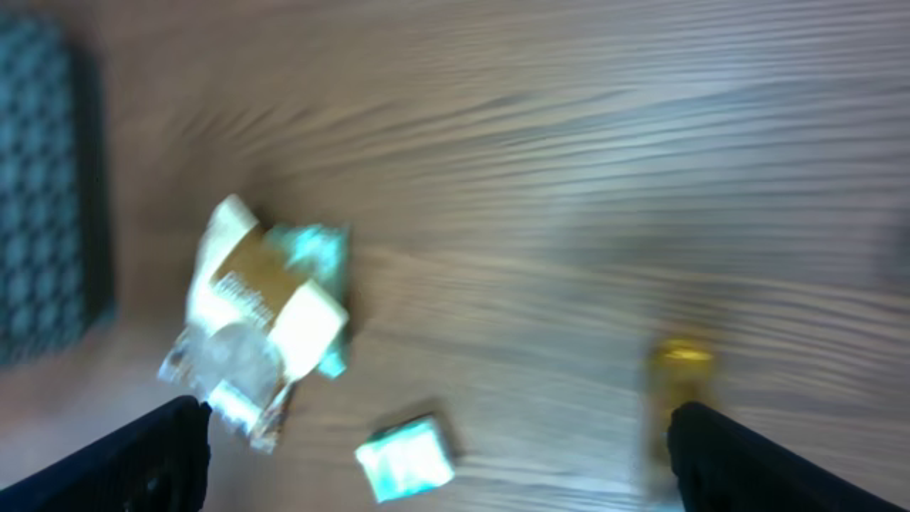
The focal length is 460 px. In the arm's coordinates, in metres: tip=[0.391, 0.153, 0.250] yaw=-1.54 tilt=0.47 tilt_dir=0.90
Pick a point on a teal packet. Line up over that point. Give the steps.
Teal packet: pixel (403, 455)
Spot straight below the gripper: (582, 261)
Gap right in the picture ≈ -0.134 m
Gap up in the picture ≈ -0.168 m
Picture right, in the arm's axes = (cos(yaw), sin(yaw)) = (cos(-1.54), sin(-1.54)) = (0.031, -1.000)
Picture up, in the arm's axes = (-sin(yaw), cos(yaw)) = (1.000, 0.031)
Move = gap right · picture right + gap up · picture up = -0.134 · (0.031, -1.000) + (-0.168) · (1.000, 0.031) = (-0.172, 0.129) m
New position = tip + move = (0.391, 0.153) + (-0.172, 0.129) = (0.219, 0.282) m
Distance to move = √((-0.172)² + 0.129²) = 0.215 m
Lined up before the move (within 0.02 m)? 0.215 ≥ 0.02, so no
